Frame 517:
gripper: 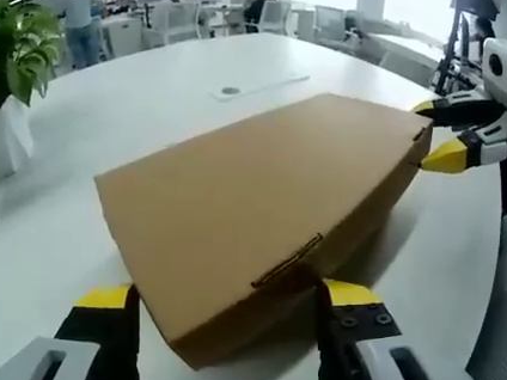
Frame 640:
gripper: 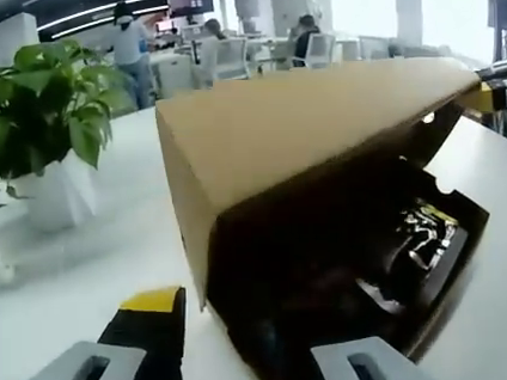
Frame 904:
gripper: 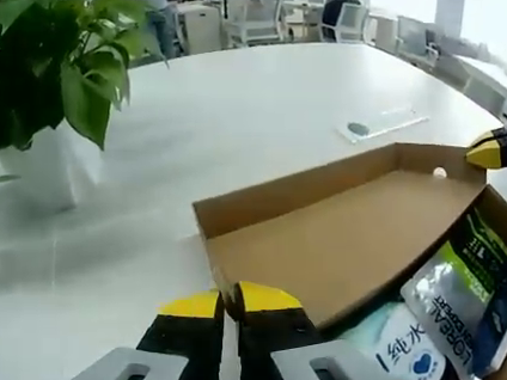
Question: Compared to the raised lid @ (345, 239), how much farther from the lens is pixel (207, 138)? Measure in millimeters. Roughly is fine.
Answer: 197

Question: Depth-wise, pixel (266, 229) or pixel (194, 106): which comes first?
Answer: pixel (266, 229)

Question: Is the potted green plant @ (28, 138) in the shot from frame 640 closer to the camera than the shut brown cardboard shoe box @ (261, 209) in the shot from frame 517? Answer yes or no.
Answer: no

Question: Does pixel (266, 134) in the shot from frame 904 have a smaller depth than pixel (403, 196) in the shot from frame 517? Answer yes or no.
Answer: no

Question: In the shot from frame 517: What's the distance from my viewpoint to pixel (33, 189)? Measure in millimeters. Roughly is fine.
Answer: 274

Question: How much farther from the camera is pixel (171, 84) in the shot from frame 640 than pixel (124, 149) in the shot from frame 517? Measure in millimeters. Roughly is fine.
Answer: 2453

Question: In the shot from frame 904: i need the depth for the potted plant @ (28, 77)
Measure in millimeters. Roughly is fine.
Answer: 141

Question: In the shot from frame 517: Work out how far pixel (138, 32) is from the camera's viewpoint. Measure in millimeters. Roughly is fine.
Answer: 2393

